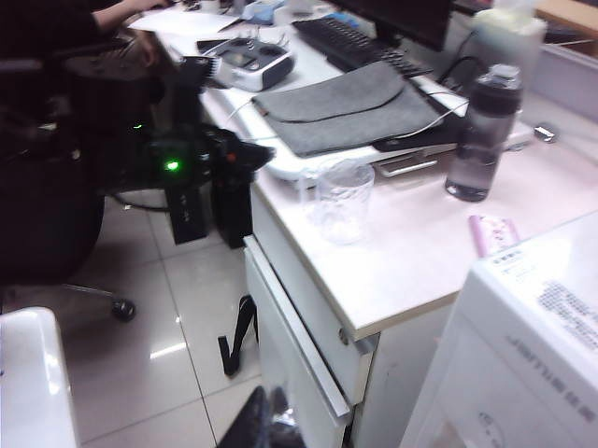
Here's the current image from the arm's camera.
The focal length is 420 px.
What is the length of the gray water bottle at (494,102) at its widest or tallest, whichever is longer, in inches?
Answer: 8.1 inches.
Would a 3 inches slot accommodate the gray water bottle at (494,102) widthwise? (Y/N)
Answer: Y.
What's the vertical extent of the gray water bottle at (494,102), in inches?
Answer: 7.8 inches.
